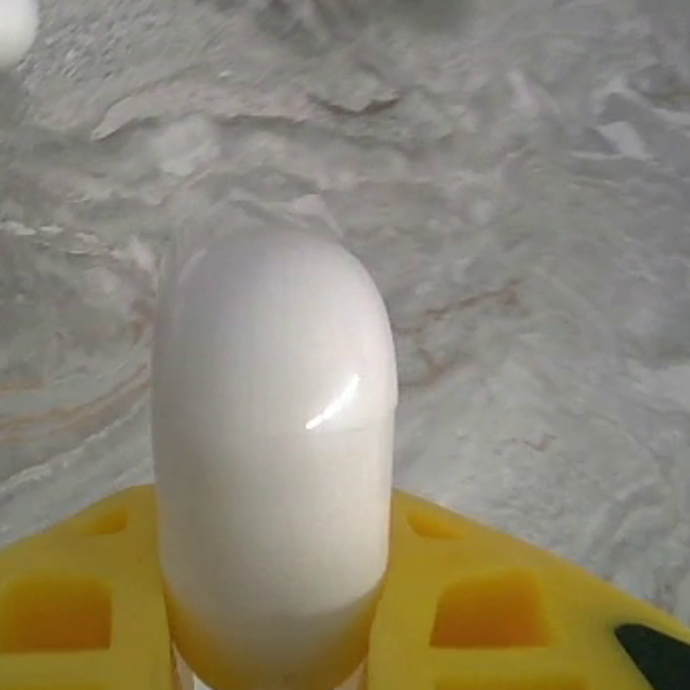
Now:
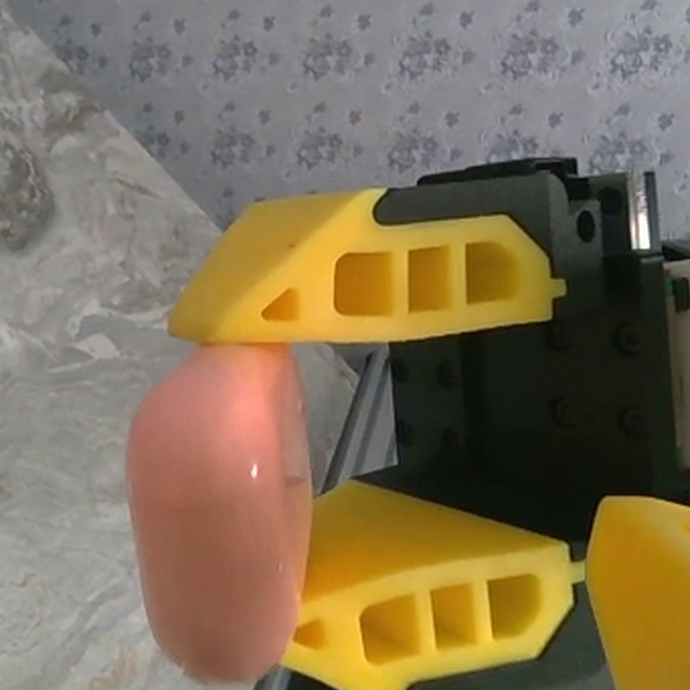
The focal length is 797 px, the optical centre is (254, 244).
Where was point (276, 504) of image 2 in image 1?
moved
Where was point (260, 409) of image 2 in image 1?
moved
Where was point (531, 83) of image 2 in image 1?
out of view
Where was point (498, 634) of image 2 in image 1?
out of view
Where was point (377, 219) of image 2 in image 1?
moved
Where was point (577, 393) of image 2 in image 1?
out of view
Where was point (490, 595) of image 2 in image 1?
out of view
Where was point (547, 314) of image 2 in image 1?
out of view
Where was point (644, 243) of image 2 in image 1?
out of view
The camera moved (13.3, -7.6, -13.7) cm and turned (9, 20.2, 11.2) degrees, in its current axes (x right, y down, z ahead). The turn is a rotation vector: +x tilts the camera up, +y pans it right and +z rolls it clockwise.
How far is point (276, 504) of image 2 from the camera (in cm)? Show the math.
Same point in image 1: it moved, so can't triangulate
Depth by eye ~ 10.2 cm
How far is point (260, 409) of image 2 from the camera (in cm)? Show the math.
Same point in image 1: it moved, so can't triangulate
Depth by eye ~ 10.7 cm
